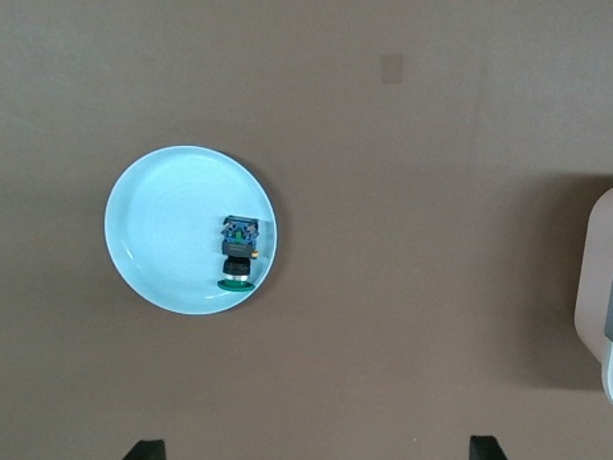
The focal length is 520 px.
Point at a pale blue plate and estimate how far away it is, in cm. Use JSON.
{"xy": [171, 200], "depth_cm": 56.1}
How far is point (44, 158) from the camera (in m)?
0.552
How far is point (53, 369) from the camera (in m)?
0.607
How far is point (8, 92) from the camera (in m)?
0.537
